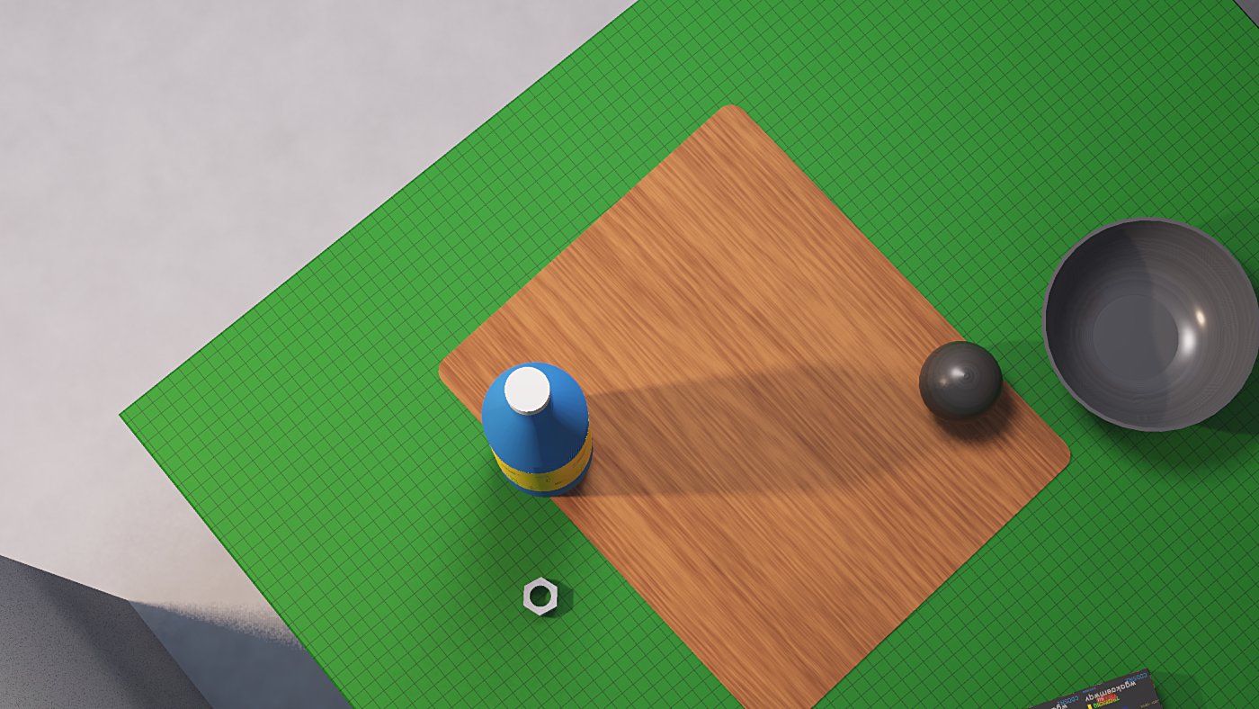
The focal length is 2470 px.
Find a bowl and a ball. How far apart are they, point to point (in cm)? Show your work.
Bowl: at (1151, 324), depth ~ 195.5 cm
Ball: at (960, 382), depth ~ 188.6 cm
Difference across the image ~ 16.7 cm
Depth difference = 195.5 - 188.6 = 6.9 cm
Distance = sqrt(difference across the image**2 + depth difference**2) = sqrt(16.7**2 + 6.9**2) = 18.1 cm
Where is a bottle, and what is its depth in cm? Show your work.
Location: (539, 428)
Edges: (487, 440), (588, 419)
Apparent size = sqrt((588 - 487)**2 + (440 - 419)**2) = 103 px
True size ~ 7.3 cm
Distance = focal length * true size / apparent size = 2470 * 7.3 / 103 = 175.1 cm
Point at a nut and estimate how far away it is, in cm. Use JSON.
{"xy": [532, 587], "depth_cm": 191.3}
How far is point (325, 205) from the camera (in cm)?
269.3
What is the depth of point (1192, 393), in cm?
192.8
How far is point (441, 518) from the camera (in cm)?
193.6
